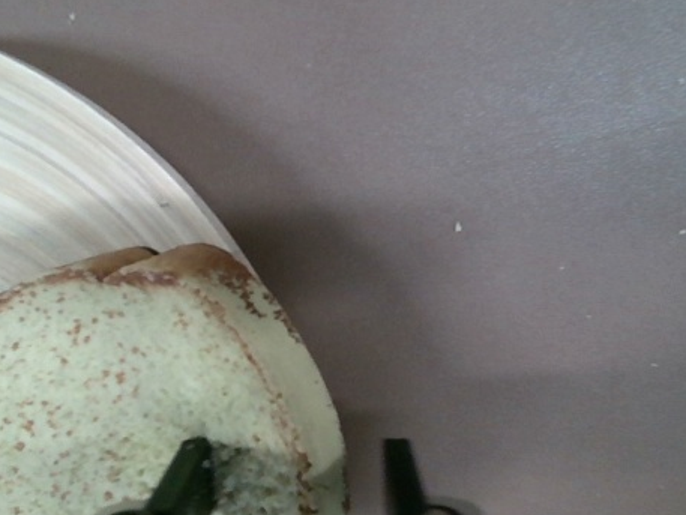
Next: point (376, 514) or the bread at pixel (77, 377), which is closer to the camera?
The nearer to the camera, of point (376, 514) and the bread at pixel (77, 377), is the bread at pixel (77, 377).
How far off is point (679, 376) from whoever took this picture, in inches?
The camera sees point (679, 376) at a depth of 7.5 inches.
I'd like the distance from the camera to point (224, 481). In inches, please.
In this image, the depth of point (224, 481) is roughly 6.1 inches.
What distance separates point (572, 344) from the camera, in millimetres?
Seen from the camera, point (572, 344) lies at a depth of 193 millimetres.
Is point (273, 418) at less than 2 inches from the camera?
No.
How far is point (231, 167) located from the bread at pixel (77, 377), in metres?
A string stretched from point (231, 167) to the bread at pixel (77, 377) would measure 0.082 metres.
